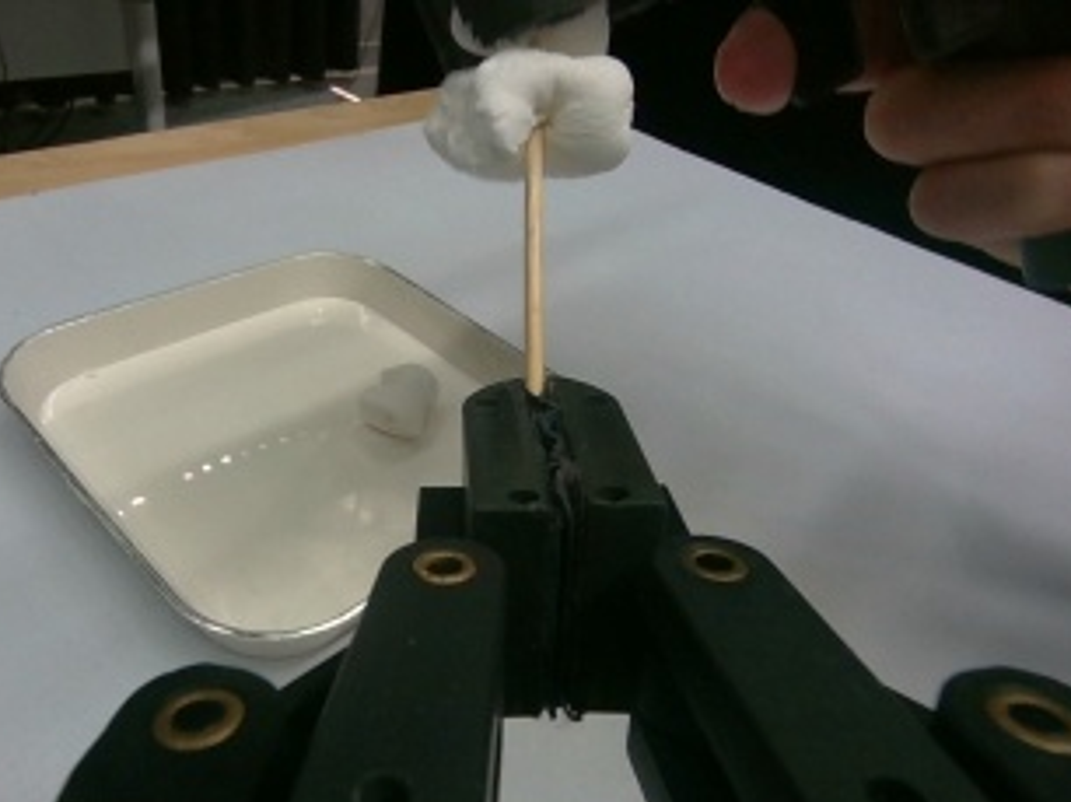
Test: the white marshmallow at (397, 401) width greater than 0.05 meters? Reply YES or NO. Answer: NO
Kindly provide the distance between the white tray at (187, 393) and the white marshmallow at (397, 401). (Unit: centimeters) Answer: Around 7 centimeters.
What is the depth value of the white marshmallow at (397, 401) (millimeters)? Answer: About 270 millimeters from the camera.
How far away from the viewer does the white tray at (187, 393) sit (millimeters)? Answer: About 258 millimeters.
